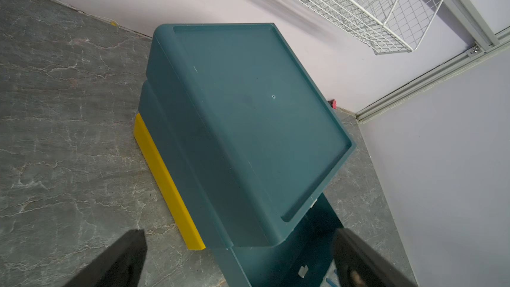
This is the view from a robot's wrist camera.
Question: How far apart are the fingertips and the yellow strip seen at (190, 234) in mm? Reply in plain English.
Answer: 210 millimeters.

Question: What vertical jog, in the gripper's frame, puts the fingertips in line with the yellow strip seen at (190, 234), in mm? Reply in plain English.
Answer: It's 161 millimeters down in the gripper's frame.

